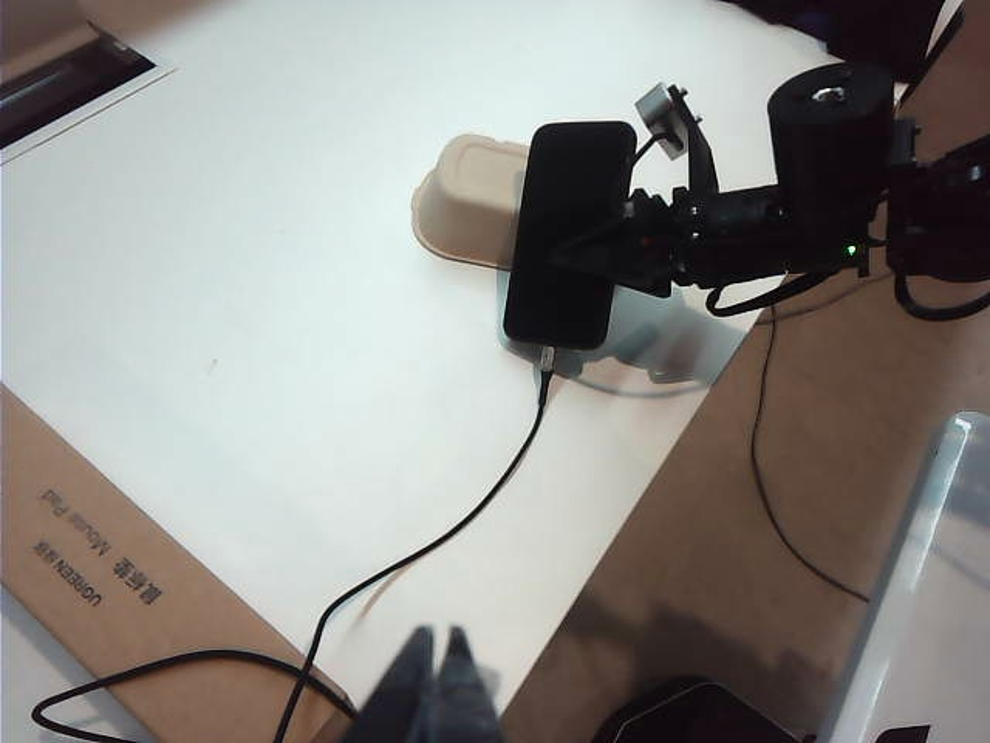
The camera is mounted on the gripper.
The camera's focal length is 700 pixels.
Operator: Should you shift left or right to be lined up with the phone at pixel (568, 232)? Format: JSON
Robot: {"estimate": "right"}
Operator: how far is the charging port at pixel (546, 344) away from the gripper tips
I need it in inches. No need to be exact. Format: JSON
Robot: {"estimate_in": 17}
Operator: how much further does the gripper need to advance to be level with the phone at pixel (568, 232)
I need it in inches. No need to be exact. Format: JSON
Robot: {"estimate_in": 17}
